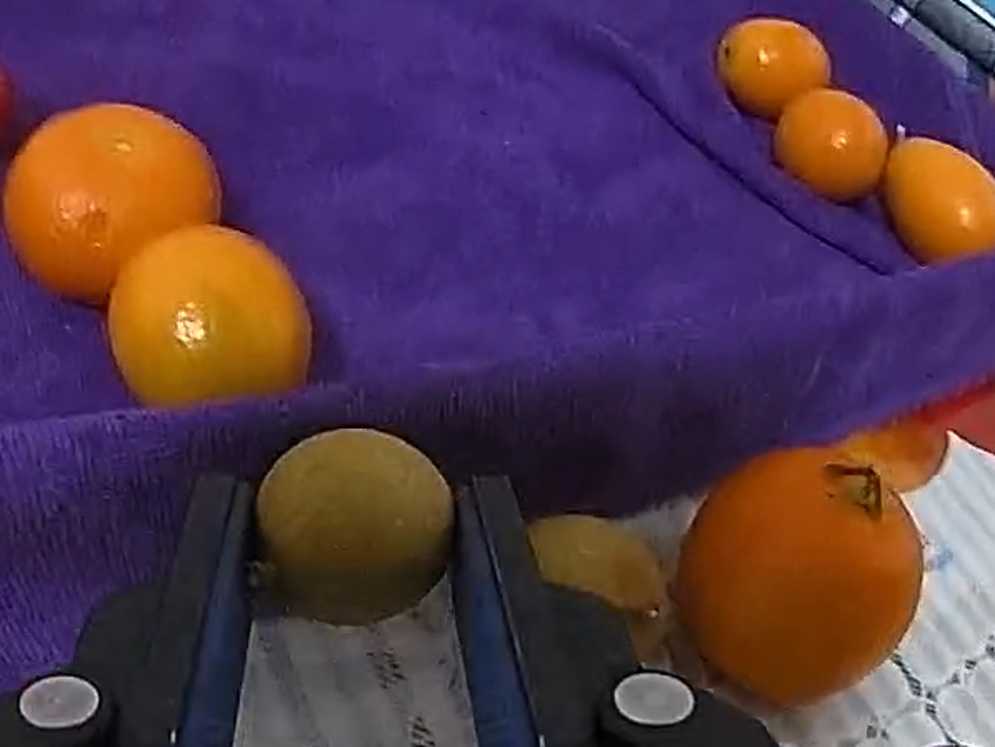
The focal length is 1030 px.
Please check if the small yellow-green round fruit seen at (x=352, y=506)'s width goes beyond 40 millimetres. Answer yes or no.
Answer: no
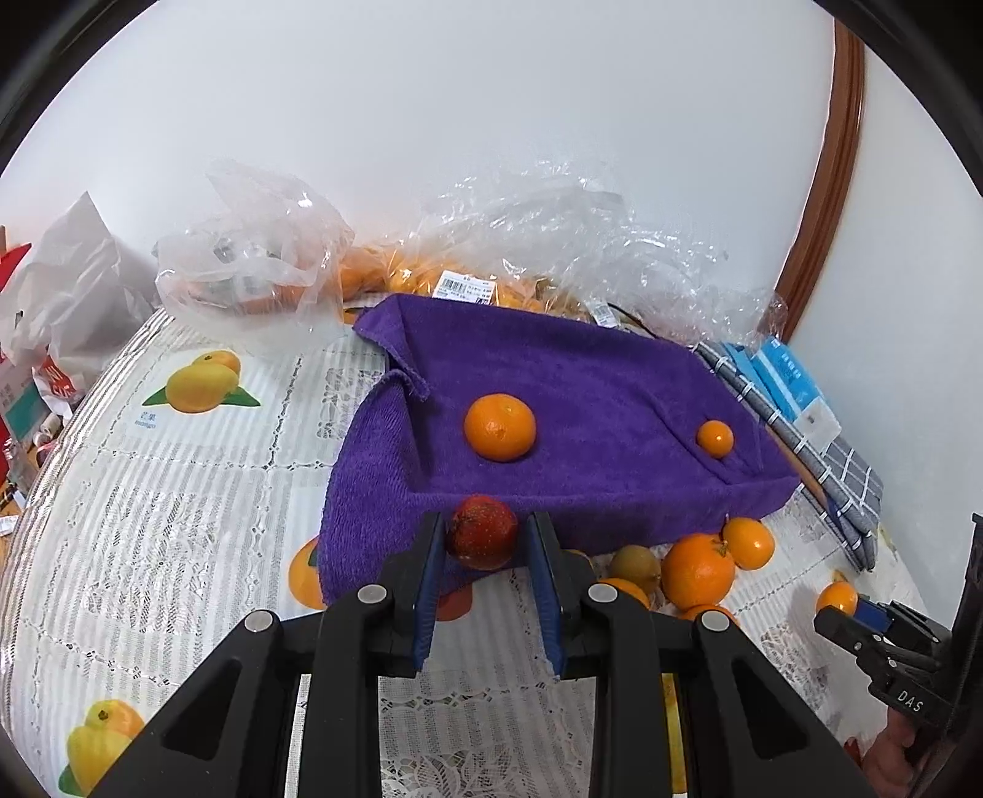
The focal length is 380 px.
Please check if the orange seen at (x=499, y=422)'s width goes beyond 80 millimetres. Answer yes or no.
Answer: no
